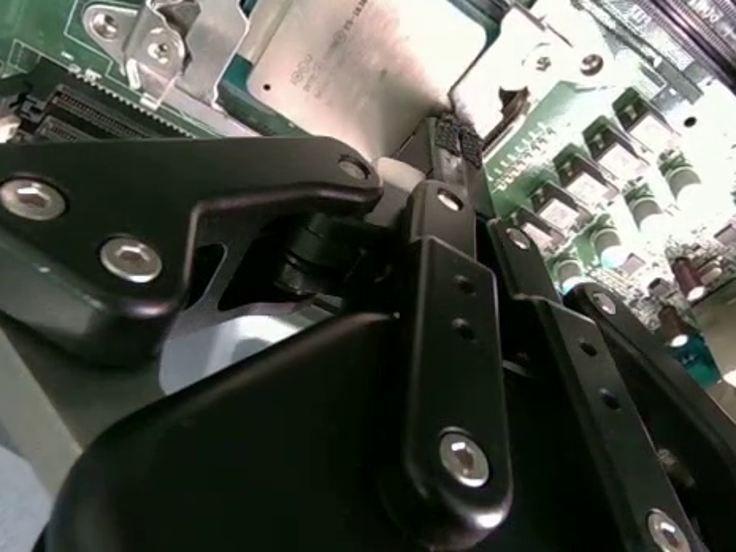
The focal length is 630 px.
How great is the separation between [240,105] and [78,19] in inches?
1.52

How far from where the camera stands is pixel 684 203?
164mm

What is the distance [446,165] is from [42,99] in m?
0.091

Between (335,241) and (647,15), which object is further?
(647,15)

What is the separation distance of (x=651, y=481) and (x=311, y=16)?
108 millimetres

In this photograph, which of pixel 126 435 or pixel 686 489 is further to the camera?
pixel 686 489

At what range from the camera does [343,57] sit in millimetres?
138

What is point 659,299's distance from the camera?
0.660 feet

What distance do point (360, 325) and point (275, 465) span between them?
1.15 inches

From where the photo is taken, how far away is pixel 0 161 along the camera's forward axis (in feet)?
0.259

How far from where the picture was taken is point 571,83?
14.9 centimetres

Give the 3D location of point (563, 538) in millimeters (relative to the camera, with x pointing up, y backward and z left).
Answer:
(-32, -75, -24)

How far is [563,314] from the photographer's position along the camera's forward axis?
0.106m

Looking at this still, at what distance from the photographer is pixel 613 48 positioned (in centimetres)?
14.3

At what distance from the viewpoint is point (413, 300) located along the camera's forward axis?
92mm

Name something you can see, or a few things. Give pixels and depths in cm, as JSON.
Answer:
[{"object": "cpu", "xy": [368, 43], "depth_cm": 13.6}]

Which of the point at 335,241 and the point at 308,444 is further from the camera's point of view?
the point at 335,241

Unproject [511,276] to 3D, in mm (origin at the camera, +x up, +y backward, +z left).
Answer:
(0, -119, -27)
